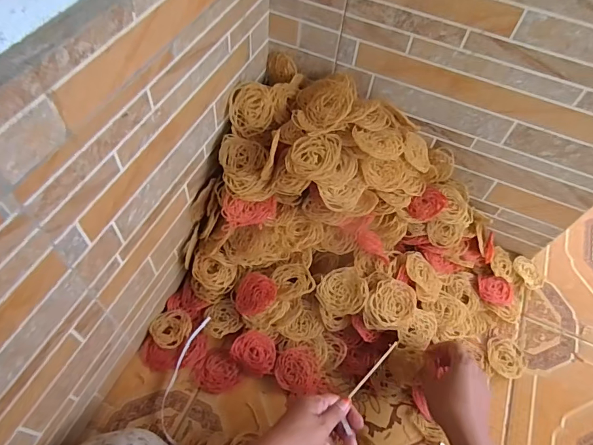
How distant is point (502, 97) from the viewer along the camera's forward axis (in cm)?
51.5

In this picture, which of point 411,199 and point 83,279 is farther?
point 411,199

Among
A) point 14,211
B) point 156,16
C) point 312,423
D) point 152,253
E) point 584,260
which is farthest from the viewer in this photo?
point 584,260

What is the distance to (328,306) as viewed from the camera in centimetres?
55.4

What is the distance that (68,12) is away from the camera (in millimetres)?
283

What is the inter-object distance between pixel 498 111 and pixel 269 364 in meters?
0.45

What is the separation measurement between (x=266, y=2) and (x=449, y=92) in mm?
262

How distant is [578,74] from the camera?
46.0 cm

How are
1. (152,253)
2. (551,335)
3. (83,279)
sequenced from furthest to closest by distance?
(551,335)
(152,253)
(83,279)

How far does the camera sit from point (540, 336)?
2.080 feet

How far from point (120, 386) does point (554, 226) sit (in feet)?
2.19

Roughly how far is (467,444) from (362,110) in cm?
37.8

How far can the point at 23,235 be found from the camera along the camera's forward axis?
0.30 metres

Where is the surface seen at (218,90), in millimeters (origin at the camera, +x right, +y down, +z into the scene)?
(-94, -158, 498)

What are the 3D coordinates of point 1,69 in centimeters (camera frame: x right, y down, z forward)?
(-17.5, -9.1, 24.6)

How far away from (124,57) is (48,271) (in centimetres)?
18.3

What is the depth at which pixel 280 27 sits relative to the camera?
0.58 m

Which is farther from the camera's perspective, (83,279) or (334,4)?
(334,4)

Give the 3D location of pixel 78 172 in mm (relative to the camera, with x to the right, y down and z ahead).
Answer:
(-171, -39, 324)

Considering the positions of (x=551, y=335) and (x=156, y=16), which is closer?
(x=156, y=16)

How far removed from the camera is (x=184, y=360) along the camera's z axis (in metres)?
0.56

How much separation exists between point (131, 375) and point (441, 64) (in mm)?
565

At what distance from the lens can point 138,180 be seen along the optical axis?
16.11 inches
